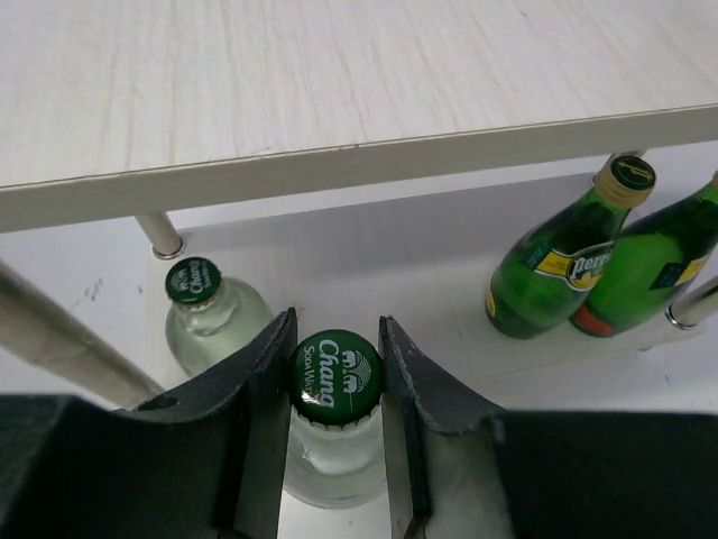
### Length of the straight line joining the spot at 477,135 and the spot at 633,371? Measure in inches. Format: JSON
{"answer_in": 17.2}

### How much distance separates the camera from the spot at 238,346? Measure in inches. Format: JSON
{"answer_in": 10.0}

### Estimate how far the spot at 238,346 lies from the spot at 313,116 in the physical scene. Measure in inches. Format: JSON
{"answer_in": 6.9}

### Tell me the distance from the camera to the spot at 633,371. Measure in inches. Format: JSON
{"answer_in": 17.5}

